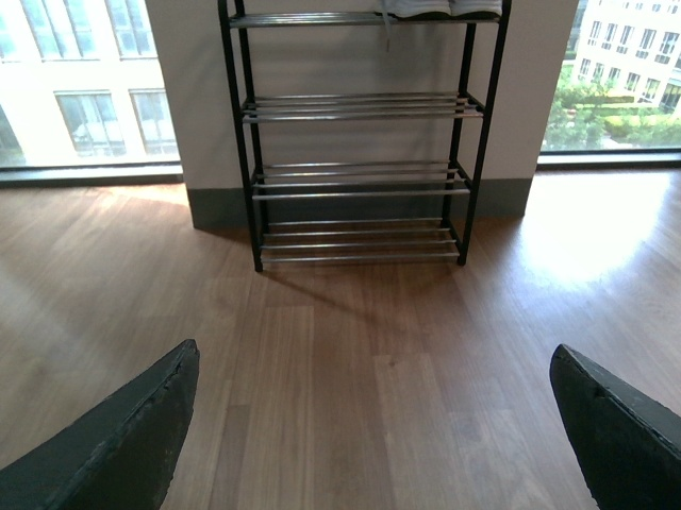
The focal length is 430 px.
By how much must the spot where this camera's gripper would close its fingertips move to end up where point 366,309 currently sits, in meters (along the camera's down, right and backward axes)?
(0.081, 0.047, -0.785)

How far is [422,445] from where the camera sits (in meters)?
0.628

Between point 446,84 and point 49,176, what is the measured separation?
1308 millimetres

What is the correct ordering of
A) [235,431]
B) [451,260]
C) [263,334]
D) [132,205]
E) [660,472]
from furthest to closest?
[132,205] → [451,260] → [263,334] → [235,431] → [660,472]

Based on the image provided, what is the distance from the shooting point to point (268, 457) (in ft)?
2.025

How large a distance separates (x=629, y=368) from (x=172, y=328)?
2.798 feet

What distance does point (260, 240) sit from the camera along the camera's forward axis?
1017 millimetres

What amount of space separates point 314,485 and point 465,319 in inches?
17.45

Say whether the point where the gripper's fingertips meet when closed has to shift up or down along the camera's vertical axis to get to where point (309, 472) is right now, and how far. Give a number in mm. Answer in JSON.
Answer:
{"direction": "down", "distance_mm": 279}

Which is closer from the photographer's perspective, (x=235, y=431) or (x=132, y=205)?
(x=235, y=431)

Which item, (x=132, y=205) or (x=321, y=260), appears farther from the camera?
(x=132, y=205)

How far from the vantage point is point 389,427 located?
0.654m

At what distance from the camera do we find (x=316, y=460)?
0.612m

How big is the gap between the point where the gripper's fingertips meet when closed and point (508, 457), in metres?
0.621

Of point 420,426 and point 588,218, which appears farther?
point 588,218

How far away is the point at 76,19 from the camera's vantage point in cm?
121.7

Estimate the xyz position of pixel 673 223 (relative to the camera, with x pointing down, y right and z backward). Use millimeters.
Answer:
(-105, 956, -1205)

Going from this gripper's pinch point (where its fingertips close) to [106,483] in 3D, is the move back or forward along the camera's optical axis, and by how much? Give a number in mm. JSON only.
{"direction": "back", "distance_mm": 35}

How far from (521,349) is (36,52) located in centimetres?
156.2

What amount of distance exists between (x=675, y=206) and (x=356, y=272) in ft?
3.450

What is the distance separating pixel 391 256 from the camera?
102.9cm

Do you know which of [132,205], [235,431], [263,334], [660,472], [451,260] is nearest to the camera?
[660,472]

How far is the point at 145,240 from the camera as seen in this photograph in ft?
3.693

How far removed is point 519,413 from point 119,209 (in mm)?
1206

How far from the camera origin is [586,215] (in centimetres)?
124.0

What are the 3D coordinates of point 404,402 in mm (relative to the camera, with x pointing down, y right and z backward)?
(233, 106, -693)

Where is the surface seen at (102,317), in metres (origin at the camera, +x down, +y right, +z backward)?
(0.118, -0.490, -0.869)
